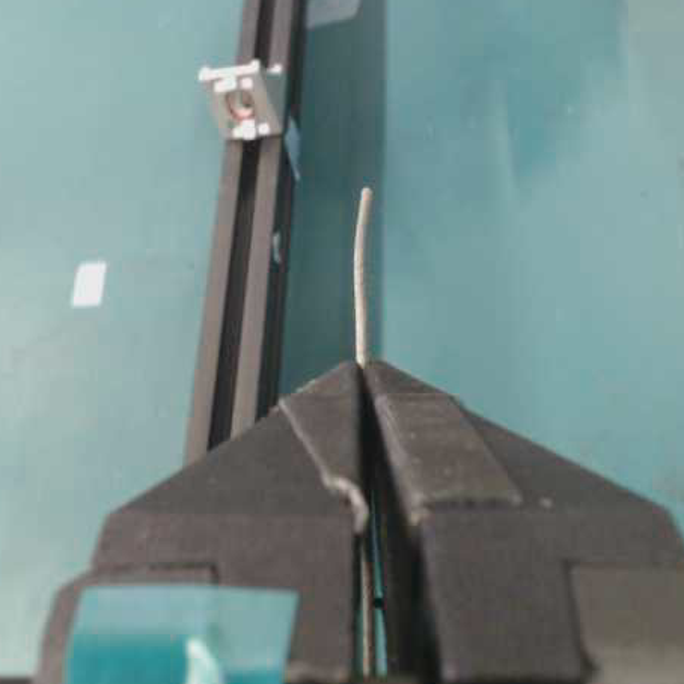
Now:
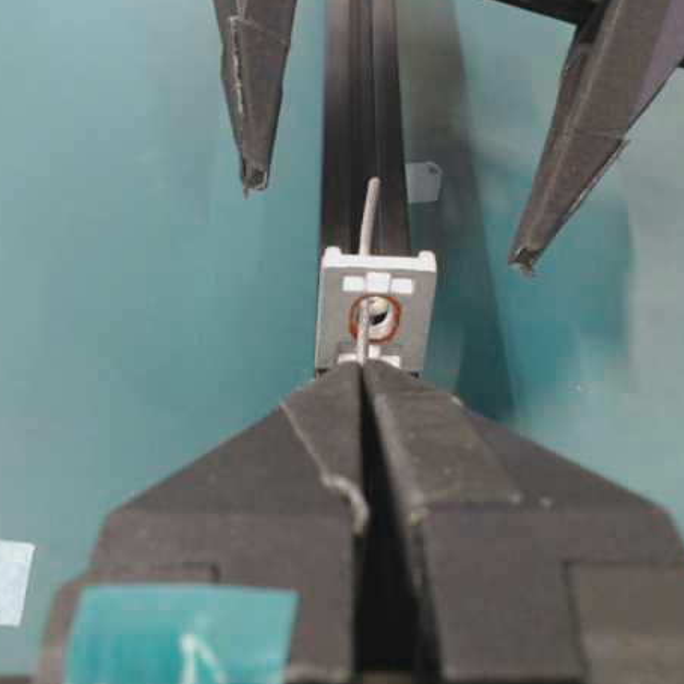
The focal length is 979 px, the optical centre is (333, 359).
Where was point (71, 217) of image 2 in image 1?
[115, 76]
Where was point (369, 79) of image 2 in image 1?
out of view
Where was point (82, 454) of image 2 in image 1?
[125, 216]
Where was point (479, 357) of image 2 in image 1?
[365, 123]
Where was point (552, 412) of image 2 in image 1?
[407, 150]
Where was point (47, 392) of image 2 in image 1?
[105, 185]
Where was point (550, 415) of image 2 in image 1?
[405, 152]
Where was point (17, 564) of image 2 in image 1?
[94, 277]
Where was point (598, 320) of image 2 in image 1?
[450, 84]
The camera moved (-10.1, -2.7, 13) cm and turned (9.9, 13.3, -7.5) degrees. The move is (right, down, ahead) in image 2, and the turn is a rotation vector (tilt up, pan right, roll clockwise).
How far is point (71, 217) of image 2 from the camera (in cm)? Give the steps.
In image 1: (115, 76)
Lens distortion: small
Without the rotation = (115, 76) rotated by (-9.9, -13.3, 7.5) degrees = (-97, 196)
Shift in x = -97 - 71 = -168 px
Pixels from centre = -97 - 333 = -430 px
Depth = (focal length · move right - pixels from centre · move ahead) / shift = (979 · (-10.1) - (-430) · 13) / (-168) = (-9887.9 - (-5590)) / (-168) = -4297.9 / (-168) = 25.6 cm
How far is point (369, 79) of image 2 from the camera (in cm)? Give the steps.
In image 1: out of view, so can't triangulate
Depth ≈ 25.0 cm
